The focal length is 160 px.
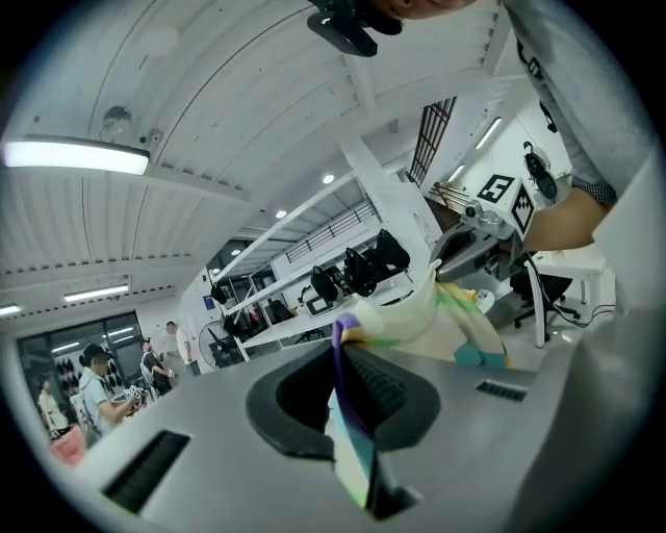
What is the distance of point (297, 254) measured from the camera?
23.957 ft

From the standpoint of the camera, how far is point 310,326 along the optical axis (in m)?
1.163

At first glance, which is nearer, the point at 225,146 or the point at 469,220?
the point at 469,220

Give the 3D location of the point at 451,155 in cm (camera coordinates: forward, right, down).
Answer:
(328.8, 338.0, -312.4)

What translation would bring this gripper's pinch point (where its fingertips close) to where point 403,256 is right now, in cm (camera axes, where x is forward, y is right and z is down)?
(74.3, 39.6, -10.0)

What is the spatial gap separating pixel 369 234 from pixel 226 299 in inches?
67.02

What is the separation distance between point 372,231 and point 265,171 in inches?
67.03

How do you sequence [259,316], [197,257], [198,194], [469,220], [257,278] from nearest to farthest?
[469,220]
[198,194]
[197,257]
[259,316]
[257,278]

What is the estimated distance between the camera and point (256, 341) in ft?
4.700

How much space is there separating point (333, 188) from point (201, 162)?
145.4 cm

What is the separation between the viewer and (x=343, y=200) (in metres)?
1.327

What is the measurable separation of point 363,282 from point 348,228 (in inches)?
226.68

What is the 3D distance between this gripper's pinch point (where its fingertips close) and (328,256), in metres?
0.959

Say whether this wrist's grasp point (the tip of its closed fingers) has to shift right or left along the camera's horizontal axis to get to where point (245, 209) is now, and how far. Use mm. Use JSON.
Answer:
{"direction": "left", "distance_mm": 1285}

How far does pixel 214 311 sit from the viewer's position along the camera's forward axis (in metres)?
4.110

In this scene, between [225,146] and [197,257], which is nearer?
[225,146]

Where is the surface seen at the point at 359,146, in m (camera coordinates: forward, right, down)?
(1.391, 0.278, -1.237)

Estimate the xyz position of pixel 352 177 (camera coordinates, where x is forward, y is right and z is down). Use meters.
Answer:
(0.961, 0.130, -0.583)

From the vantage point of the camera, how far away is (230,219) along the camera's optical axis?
214.9 cm

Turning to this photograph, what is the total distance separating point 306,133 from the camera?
1471 mm

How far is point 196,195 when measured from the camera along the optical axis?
4.842 feet

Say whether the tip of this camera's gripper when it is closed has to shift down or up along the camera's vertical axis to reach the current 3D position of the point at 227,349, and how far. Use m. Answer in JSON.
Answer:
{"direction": "down", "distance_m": 1.160}

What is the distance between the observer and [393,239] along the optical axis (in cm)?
84.7

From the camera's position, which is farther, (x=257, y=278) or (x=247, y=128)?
(x=257, y=278)

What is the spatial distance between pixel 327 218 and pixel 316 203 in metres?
0.498

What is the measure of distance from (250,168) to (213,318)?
455.0 centimetres

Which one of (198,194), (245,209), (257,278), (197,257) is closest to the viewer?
(198,194)
